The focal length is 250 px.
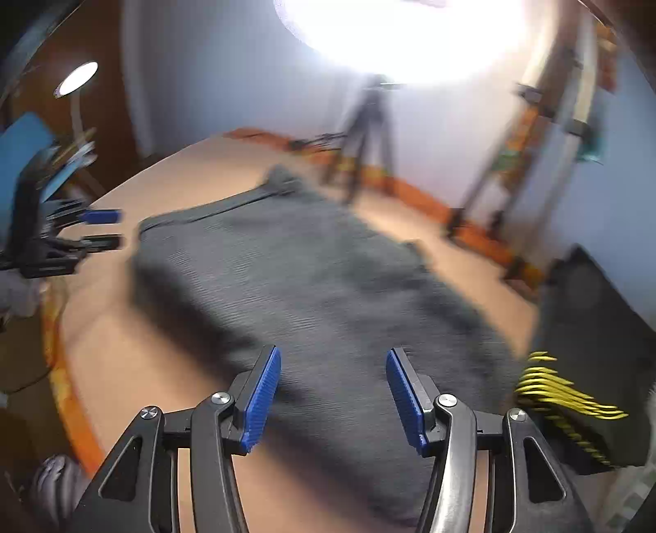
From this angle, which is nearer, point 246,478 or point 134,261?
point 246,478

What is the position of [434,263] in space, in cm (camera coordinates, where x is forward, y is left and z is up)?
(32.0, -14.0, 2.8)

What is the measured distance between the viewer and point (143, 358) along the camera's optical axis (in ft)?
0.68

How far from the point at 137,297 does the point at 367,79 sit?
497mm

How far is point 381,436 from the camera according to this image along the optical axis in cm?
17.0

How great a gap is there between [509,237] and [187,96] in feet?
3.77

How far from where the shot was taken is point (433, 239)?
348mm

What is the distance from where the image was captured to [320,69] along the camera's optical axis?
374mm

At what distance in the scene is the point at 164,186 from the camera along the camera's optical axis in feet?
1.29

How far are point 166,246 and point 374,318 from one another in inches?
9.93

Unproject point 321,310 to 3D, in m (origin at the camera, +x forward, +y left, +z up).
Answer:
(0.240, 0.008, -0.025)

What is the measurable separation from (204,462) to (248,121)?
777mm

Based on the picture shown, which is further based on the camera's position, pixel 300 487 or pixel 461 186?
pixel 461 186

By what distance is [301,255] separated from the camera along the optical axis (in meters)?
0.28

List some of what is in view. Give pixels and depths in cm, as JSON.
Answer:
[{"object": "cloth", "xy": [320, 287], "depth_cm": 25.3}]

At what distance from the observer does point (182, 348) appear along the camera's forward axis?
22.0 cm

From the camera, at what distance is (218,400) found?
7.4cm

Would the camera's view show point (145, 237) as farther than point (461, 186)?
No
